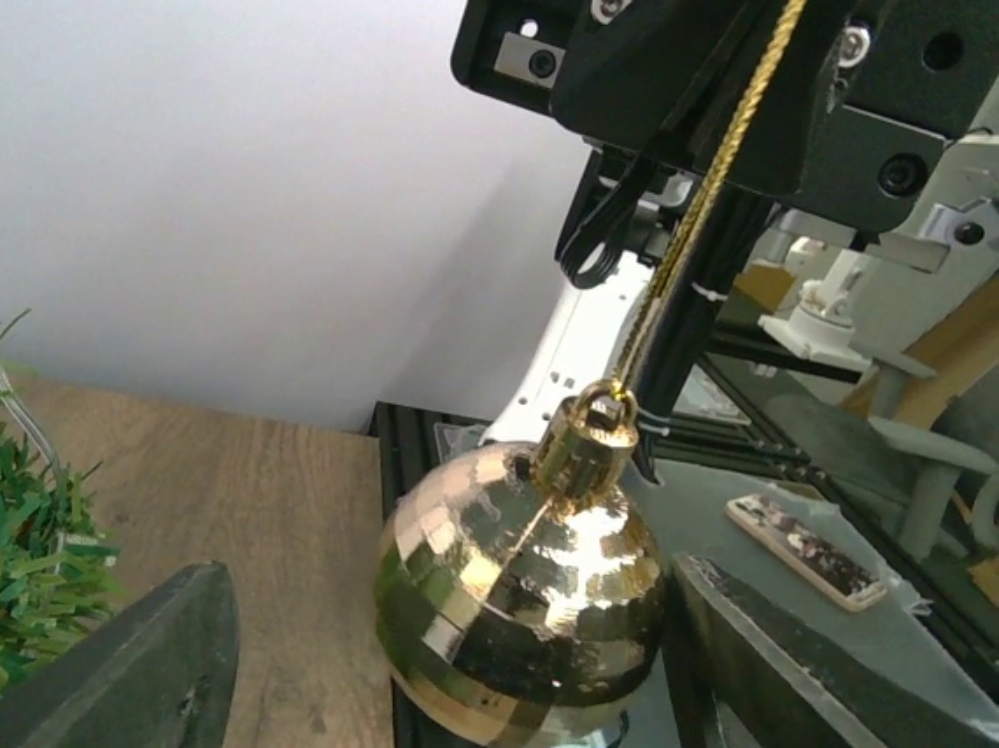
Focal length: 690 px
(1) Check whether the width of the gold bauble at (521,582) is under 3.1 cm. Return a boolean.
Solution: False
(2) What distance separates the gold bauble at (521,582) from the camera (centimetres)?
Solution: The gold bauble at (521,582) appears at a camera distance of 8.9 cm.
